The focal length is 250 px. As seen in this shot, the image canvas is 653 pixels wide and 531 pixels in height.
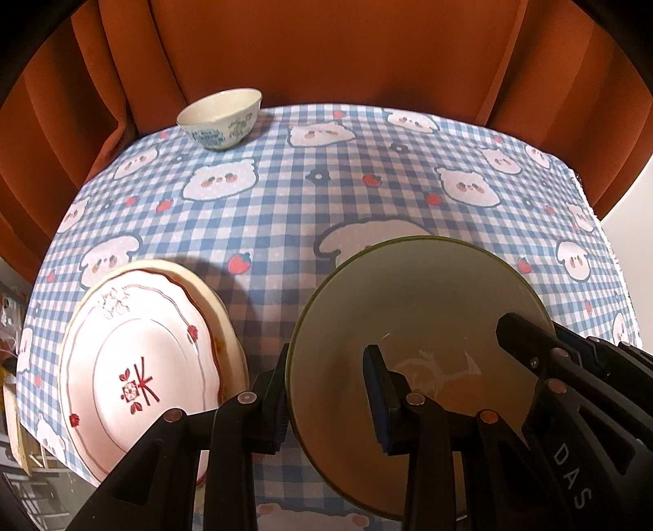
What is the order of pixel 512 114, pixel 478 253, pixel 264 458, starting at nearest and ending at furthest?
pixel 478 253 < pixel 264 458 < pixel 512 114

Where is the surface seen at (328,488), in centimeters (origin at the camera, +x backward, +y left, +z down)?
(-14.2, 0.0, 15.0)

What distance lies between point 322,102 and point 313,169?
0.212 m

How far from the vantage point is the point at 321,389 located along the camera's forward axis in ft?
0.335

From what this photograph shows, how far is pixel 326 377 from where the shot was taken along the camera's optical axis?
107 millimetres

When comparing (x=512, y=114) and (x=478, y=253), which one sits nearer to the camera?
(x=478, y=253)

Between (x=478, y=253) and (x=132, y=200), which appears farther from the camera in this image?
(x=132, y=200)

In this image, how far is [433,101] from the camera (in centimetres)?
35.5

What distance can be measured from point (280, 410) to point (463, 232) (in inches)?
10.45

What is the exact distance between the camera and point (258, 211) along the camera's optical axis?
25.3cm

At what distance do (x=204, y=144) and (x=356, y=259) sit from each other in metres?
0.300

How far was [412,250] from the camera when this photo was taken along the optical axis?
0.118 metres

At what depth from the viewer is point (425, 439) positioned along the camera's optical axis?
0.056 meters

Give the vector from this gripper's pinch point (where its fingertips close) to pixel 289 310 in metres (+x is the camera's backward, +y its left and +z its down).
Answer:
(-0.074, 0.032, -0.015)

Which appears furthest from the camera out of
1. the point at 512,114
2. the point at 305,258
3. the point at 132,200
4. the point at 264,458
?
the point at 512,114

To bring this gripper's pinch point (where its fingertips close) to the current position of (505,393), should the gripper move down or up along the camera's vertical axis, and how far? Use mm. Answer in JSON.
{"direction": "down", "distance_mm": 22}

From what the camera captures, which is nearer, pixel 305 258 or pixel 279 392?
pixel 279 392

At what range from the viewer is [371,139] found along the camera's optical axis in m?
0.330

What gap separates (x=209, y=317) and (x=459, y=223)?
0.271m

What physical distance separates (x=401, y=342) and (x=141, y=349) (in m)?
0.190

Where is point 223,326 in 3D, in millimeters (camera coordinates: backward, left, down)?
(-151, 68, 26)

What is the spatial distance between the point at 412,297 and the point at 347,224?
142 millimetres

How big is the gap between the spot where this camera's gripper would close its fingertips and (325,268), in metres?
0.106

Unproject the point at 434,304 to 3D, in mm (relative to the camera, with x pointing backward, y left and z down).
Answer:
(-126, -56, 10)

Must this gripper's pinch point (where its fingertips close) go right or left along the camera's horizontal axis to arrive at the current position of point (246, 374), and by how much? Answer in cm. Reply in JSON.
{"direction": "left", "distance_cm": 5.1}

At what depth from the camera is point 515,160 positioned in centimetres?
35.9

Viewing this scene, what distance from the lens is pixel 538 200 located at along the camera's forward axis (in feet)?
1.004
